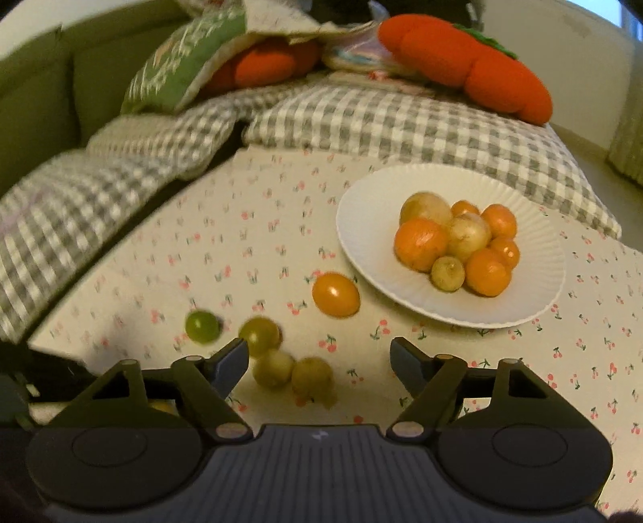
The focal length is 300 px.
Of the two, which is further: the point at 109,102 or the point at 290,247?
the point at 109,102

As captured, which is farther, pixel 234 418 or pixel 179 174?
pixel 179 174

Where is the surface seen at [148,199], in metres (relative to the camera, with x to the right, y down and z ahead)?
(-0.224, -0.098, 0.340)

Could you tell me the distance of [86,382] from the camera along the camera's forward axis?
13.2cm

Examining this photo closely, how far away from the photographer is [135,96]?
1.551 feet

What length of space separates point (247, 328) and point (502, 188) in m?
0.285

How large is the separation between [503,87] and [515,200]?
0.795 ft

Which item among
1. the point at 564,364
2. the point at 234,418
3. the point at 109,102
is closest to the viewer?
the point at 234,418

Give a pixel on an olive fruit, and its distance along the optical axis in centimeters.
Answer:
(261, 336), 19.8 centimeters

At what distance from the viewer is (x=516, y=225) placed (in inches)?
8.74

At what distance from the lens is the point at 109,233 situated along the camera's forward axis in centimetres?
30.0

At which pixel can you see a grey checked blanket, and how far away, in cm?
(361, 117), 37.6 cm

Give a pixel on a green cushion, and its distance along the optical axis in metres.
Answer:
[181,68], 0.399 metres

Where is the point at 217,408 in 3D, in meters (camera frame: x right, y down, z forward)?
(-0.025, 0.033, 0.065)

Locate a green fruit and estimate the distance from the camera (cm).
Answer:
(202, 326), 20.8 cm

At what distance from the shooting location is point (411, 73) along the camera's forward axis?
474 mm

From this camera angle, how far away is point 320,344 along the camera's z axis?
0.213m

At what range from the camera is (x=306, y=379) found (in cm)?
17.7

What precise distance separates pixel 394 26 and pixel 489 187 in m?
0.365

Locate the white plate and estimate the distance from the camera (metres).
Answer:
(361, 225), 0.250 metres

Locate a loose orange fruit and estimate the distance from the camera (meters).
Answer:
(336,294), 0.215 meters

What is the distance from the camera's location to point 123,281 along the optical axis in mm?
272

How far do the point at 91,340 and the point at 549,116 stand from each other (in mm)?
731
